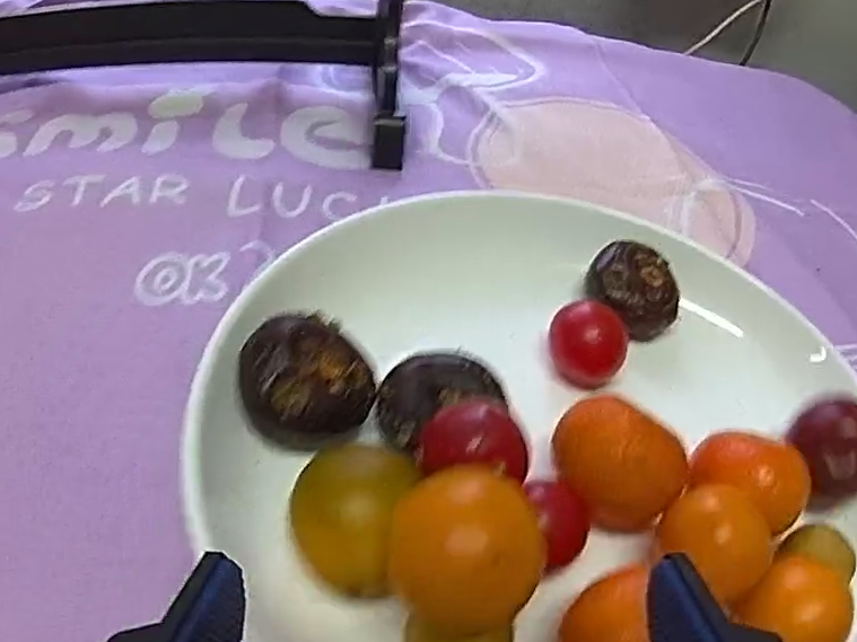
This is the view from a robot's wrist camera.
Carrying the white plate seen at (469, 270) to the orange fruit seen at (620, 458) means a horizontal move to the right in the frame.
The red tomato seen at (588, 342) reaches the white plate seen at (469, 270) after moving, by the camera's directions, 42mm to the left, 31mm up and 31mm forward.
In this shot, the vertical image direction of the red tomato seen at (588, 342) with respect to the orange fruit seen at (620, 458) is up.
